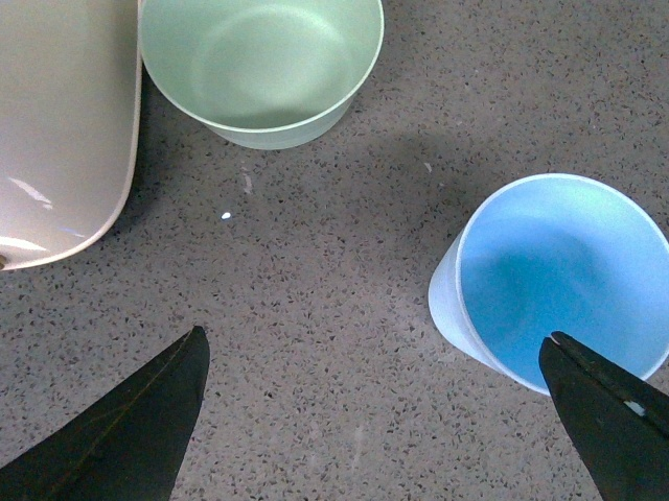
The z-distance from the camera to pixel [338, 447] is 7.9 inches.
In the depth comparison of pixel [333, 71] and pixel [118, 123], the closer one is pixel [118, 123].
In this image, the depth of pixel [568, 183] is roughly 5.8 inches.
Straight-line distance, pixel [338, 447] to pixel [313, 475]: 0.7 inches.
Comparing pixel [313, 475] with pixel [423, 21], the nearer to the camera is pixel [313, 475].
